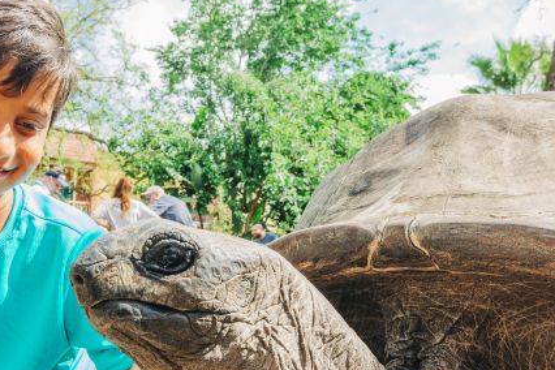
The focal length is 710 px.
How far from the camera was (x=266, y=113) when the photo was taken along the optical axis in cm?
1410

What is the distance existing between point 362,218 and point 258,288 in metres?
0.60

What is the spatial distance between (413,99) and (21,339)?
1832cm

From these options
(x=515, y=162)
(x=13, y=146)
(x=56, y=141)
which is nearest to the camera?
(x=13, y=146)

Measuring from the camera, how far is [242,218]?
14.1 m

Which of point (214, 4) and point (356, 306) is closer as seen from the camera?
point (356, 306)

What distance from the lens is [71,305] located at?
1.62 m

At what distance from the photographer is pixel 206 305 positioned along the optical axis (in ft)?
3.38

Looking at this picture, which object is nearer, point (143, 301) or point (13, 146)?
point (143, 301)

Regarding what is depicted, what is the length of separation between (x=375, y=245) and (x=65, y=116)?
15.4 metres

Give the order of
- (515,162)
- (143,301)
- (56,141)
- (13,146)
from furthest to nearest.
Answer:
(56,141), (515,162), (13,146), (143,301)

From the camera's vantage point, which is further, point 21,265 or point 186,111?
point 186,111

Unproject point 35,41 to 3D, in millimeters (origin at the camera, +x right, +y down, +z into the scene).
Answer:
(-534, -315, 1555)

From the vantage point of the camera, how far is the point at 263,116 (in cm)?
1414

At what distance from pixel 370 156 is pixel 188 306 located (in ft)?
4.37

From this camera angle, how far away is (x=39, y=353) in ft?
5.25

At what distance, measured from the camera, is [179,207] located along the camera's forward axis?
7.84 metres

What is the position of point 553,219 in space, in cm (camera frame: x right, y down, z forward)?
(55, 7, 150)

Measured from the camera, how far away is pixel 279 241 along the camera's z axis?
165 cm

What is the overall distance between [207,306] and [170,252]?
0.32 feet

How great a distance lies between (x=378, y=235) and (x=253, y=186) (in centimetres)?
1256

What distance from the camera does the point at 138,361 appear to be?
1087 millimetres

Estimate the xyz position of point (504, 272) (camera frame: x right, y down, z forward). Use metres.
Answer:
(0.44, 0.18, 1.44)
